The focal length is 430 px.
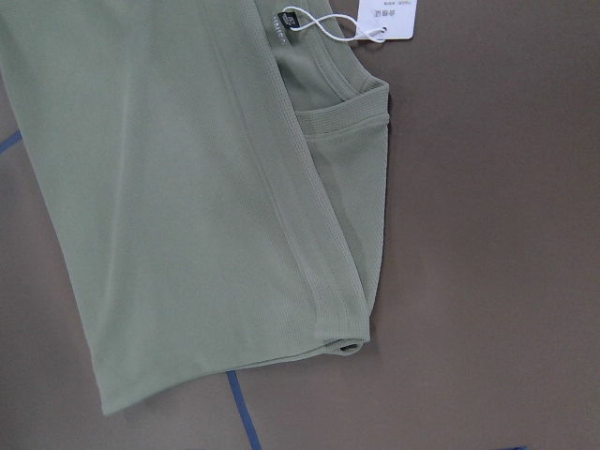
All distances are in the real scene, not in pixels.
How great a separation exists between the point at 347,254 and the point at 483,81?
5.83 inches

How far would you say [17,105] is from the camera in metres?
0.446

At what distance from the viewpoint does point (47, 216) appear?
0.447 metres

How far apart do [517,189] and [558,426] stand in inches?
6.21

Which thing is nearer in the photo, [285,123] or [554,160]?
[554,160]

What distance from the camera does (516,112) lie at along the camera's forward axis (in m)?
0.275

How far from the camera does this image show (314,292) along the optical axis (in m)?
0.335

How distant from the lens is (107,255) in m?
0.419

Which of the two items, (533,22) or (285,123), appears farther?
(285,123)

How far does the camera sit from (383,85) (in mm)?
298

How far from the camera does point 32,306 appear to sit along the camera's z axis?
1.547 ft

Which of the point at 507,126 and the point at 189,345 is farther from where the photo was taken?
the point at 189,345

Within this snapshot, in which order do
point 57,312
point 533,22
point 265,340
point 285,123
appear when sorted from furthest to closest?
point 57,312 → point 265,340 → point 285,123 → point 533,22

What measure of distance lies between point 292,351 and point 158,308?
138 millimetres

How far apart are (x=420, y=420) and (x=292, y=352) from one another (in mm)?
107

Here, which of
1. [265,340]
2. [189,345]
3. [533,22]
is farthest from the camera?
[189,345]

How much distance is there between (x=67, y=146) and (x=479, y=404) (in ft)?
1.395

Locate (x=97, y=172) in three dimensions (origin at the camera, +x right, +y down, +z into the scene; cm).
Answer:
(-19.4, -4.8, 41.3)

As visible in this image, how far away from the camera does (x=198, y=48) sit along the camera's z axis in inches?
14.03

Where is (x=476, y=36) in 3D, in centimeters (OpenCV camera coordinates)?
(11.3, -12.1, 27.9)

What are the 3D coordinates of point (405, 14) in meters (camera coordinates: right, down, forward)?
(0.071, -0.142, 0.294)

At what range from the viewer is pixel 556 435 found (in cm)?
28.4

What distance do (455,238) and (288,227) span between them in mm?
123
